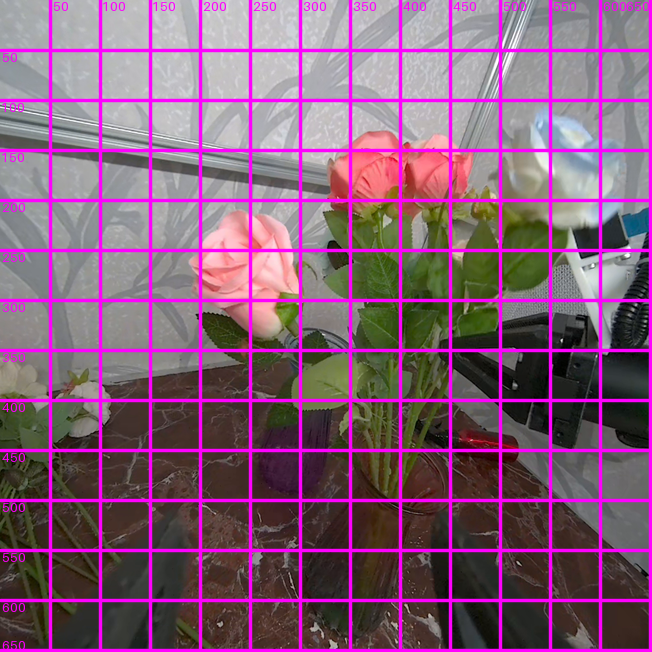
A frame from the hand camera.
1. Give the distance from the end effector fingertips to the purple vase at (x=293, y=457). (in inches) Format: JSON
{"estimate_in": 17.5}
